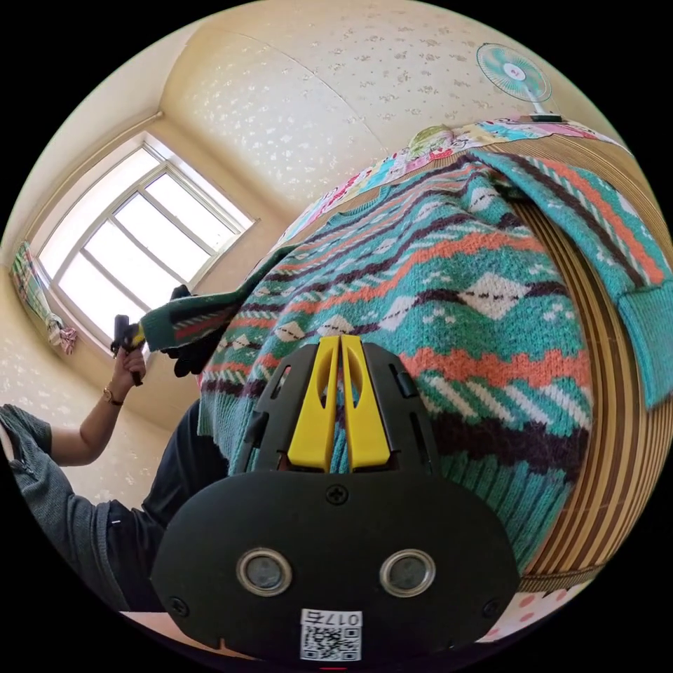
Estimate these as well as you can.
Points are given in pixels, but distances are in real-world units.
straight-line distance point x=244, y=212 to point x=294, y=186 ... 0.54 m
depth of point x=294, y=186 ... 1.35 m
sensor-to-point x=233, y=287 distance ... 1.50 m
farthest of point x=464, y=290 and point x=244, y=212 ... point x=244, y=212
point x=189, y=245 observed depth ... 1.37 m
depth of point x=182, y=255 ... 1.34 m
